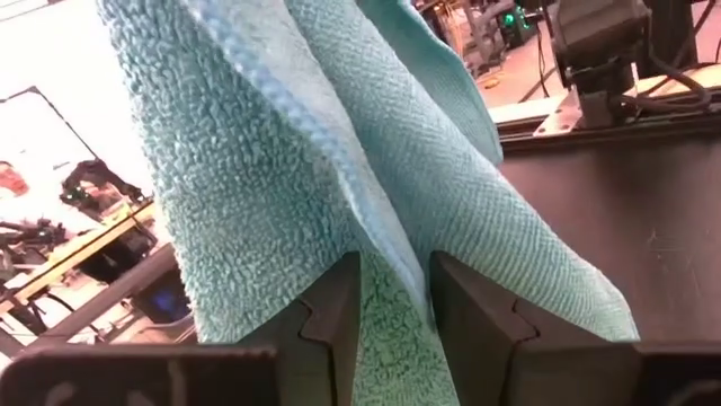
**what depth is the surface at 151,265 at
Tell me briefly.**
That's 2.50 meters.

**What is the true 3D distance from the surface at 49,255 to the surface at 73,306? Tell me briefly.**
They're about 0.43 meters apart.

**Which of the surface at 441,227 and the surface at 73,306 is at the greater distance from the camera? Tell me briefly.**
The surface at 73,306 is farther.

